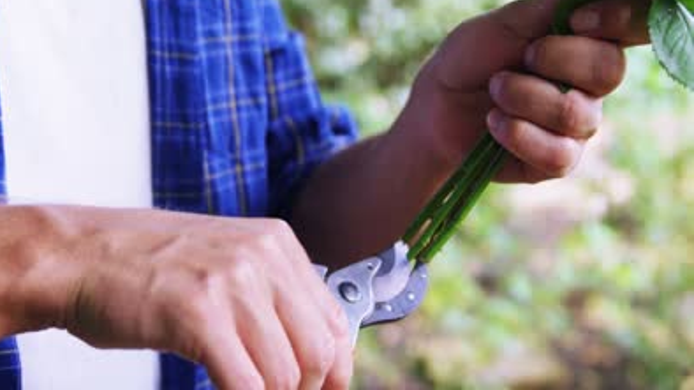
The bundle of stems located at <453, 200> sits one hundred centimetres from the camera.
The pruning shears located at <377, 288> and the bundle of stems located at <453, 200> sit about eight centimetres from each other.
